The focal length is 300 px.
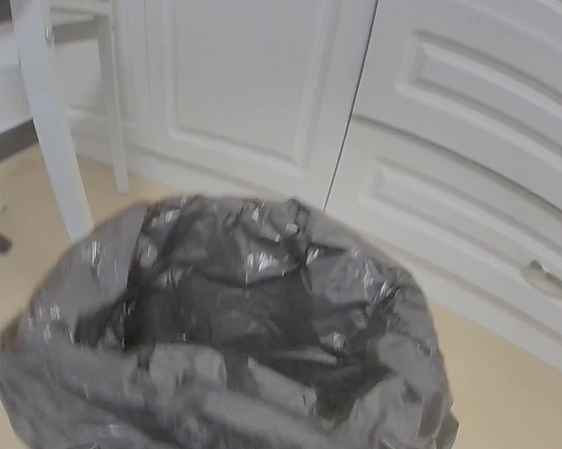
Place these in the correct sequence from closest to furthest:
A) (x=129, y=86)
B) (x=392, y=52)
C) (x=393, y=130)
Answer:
(x=392, y=52) < (x=393, y=130) < (x=129, y=86)

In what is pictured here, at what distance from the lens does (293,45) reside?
43.9 cm

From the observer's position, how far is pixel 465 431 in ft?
1.126

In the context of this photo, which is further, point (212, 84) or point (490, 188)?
point (212, 84)

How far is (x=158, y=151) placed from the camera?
2.145 ft

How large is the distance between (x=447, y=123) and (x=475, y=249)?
203mm

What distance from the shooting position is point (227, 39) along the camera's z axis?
1.547 feet

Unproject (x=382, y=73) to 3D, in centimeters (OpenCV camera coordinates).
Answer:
(13.8, -20.6, 40.3)

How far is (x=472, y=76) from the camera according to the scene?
0.352m

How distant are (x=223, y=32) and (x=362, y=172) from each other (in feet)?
1.038

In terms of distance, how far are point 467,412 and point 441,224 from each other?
0.956 ft

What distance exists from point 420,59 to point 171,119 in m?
0.458

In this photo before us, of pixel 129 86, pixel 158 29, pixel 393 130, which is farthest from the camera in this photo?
pixel 129 86

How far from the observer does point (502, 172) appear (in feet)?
1.265

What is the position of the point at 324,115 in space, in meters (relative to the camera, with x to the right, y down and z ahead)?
(0.069, -0.168, 0.475)

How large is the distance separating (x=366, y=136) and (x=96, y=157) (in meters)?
0.725

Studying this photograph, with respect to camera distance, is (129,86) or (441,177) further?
(129,86)

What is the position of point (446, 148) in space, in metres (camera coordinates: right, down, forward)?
(0.230, -0.112, 0.412)

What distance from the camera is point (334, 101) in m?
0.458

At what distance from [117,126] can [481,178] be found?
2.137 feet

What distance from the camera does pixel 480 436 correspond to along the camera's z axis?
1.115 feet

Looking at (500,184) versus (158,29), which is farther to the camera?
(158,29)

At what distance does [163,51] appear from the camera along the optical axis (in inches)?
20.64
